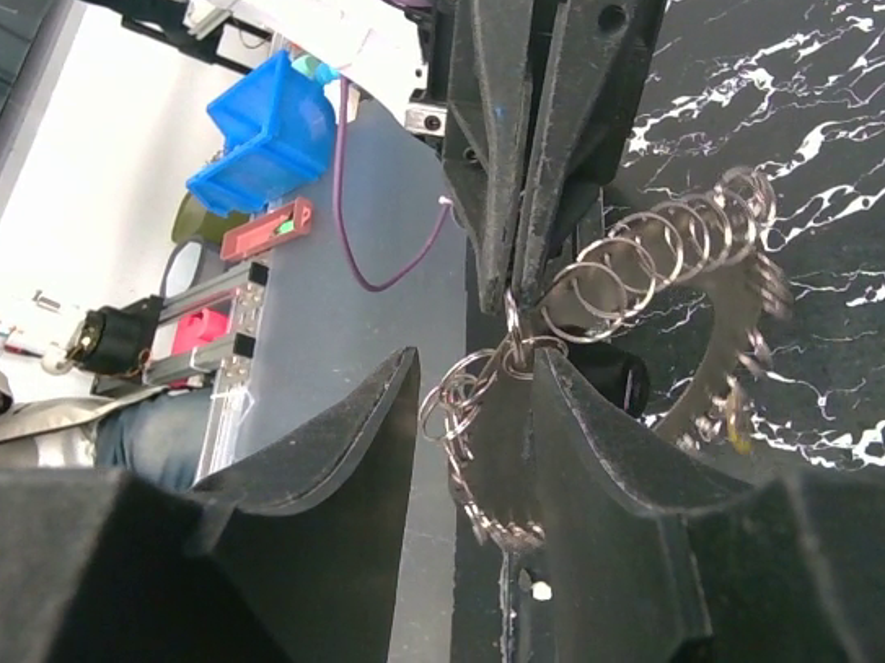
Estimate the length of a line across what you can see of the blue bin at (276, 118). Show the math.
True span ≈ 24.6 cm
Opposite edges: (190, 191), (323, 97)
Span in pixels = √((323 - 190)² + (191 - 97)²) = 163 px
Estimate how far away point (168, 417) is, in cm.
95.2
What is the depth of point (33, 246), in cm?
203.6
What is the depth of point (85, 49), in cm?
227.5
